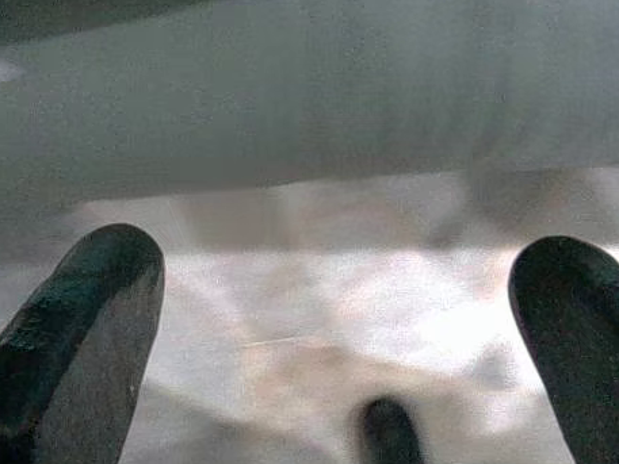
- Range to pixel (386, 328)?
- 672 millimetres
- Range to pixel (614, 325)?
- 74 millimetres
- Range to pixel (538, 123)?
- 289 millimetres
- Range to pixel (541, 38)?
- 253 millimetres
